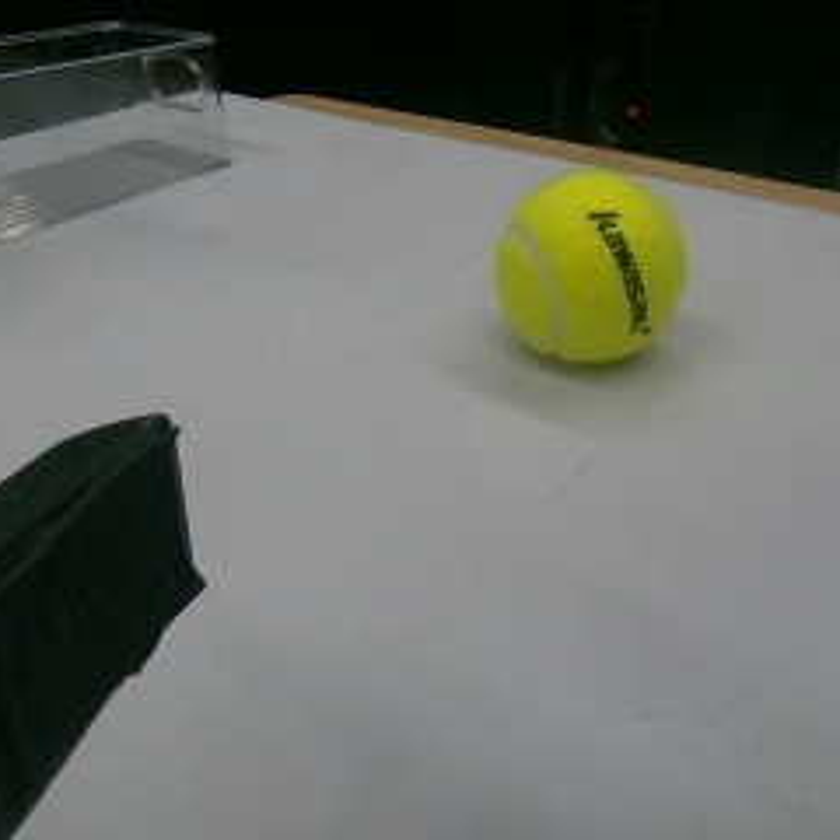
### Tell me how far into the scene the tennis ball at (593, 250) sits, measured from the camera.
24.0 cm.

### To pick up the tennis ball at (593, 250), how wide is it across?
6.3 cm.

